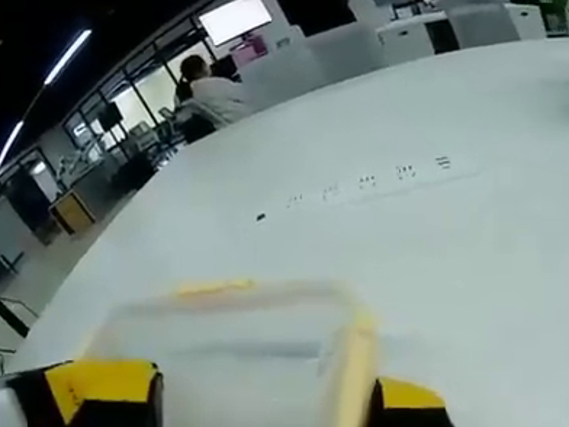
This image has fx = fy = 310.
Along the camera's viewing axis, the point at (246,387) is 16.3 centimeters out.
The depth of the point at (190,41) is 452.8 centimeters.
The point at (373,224) has a depth from the camera of 25.7 centimeters.
The distance between the lens and the point at (431,143) is 32.5 centimeters.
